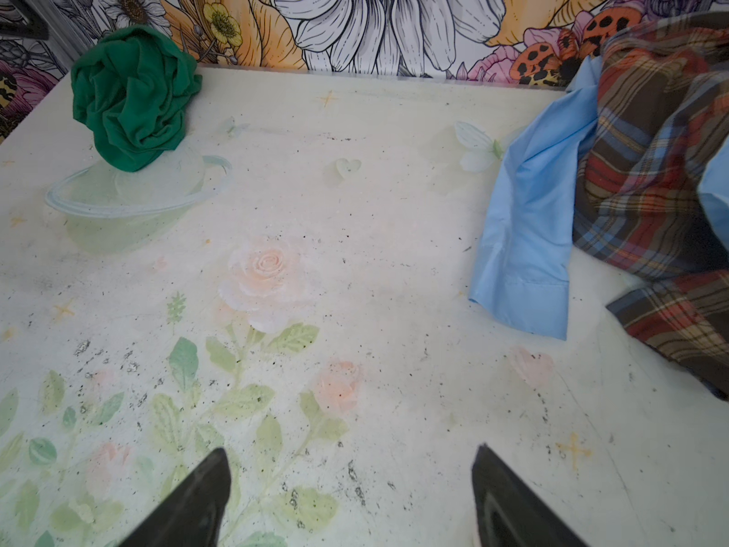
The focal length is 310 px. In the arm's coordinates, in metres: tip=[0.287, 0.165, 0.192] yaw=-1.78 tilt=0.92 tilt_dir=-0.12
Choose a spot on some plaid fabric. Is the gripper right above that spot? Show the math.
Plaid fabric: at (688, 73)
Going straight down, the gripper lands at: (374, 450)
Offset right in the picture ≈ 0.280 m
Offset up in the picture ≈ 0.268 m
Picture right, in the arm's axes = (cos(yaw), sin(yaw)) = (cos(-1.78), sin(-1.78)) = (-0.208, -0.978)
Picture up, in the arm's axes = (-sin(yaw), cos(yaw)) = (0.978, -0.208)
Move = offset right × picture right + offset up × picture up = 0.280 × (-0.208, -0.978) + 0.268 × (0.978, -0.208) = (0.204, -0.330) m
Target = tip + move = (0.287, 0.165) + (0.204, -0.330) = (0.491, -0.165) m
Length of the move = √(0.204² + (-0.330)²) = 0.388 m
Lined up (within 0.02 m)? 0.388 ≥ 0.02, so no
